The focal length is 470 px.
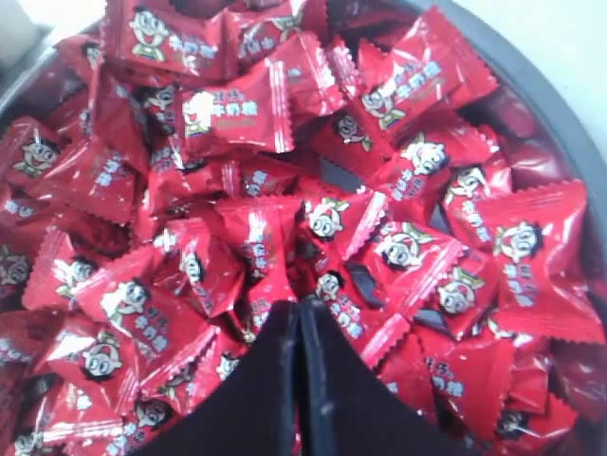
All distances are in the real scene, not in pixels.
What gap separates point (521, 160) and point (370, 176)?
50mm

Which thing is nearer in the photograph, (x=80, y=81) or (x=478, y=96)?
(x=478, y=96)

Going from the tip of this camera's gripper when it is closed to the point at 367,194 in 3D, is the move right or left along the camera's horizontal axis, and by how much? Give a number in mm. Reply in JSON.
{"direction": "right", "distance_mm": 22}

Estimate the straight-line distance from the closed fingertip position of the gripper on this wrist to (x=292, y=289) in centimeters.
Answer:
3.6

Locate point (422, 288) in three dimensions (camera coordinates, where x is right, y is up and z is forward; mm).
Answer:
(38, -25, 149)

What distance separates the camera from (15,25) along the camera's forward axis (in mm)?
181

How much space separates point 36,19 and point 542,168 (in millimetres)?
220

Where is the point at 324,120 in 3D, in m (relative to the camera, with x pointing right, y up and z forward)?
(0.008, 0.032, 0.167)

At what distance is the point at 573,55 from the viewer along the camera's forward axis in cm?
16.7

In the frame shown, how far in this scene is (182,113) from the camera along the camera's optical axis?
15.7 cm

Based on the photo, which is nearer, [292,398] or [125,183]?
[292,398]

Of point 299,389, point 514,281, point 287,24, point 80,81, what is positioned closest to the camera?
point 299,389

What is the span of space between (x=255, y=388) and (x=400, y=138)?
0.101m

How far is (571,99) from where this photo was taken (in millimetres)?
166

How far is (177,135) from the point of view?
15.5 cm

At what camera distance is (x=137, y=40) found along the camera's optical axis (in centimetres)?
14.8

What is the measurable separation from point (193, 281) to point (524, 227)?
0.104 meters

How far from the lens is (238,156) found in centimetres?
16.1

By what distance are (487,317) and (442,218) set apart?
36mm

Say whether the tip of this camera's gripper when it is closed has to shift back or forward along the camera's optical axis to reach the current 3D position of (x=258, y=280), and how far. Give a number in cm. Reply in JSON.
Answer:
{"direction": "forward", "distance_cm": 4.3}

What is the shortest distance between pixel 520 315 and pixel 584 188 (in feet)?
0.136

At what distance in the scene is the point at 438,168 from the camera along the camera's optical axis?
150mm

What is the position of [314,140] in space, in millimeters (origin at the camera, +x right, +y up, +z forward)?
(5, 25, 173)

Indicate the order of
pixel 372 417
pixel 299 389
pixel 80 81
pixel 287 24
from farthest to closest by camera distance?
pixel 80 81, pixel 287 24, pixel 299 389, pixel 372 417

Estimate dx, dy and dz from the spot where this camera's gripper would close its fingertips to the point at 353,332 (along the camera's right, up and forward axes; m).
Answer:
(0.017, -0.008, 0.033)

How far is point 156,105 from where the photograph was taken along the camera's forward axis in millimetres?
169

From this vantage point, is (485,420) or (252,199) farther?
(252,199)
